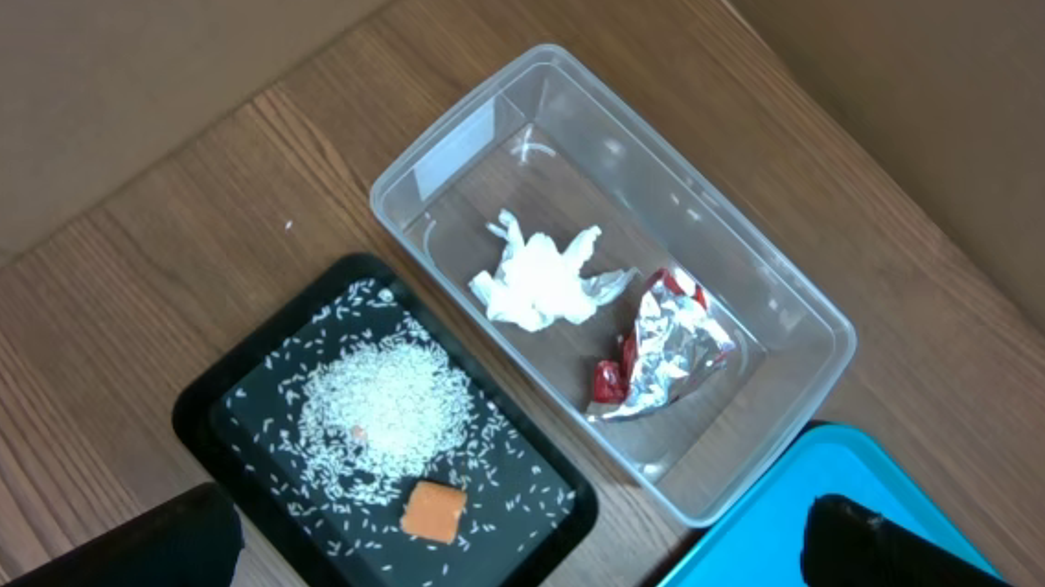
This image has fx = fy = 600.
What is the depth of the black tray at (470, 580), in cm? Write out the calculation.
Physical size ≈ 19.8 cm
Edges: (285, 559), (487, 376)
Size in the image = √((487 − 285)² + (559 − 376)²) = 273 px
Depth = focal length × physical size / size in the image = 600 × 19.8 / 273 = 43.5 cm
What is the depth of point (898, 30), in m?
0.465
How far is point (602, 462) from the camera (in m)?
0.477
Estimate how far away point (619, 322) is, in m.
0.495
